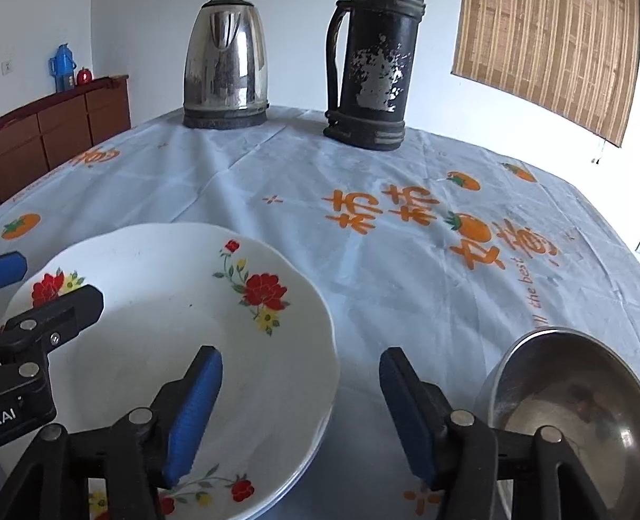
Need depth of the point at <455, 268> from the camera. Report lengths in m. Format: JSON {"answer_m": 0.261}
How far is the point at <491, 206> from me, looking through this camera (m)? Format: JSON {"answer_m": 0.380}
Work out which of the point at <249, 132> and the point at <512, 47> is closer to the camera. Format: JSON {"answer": "point at <249, 132>"}
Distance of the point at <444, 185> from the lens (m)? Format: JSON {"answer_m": 0.407}
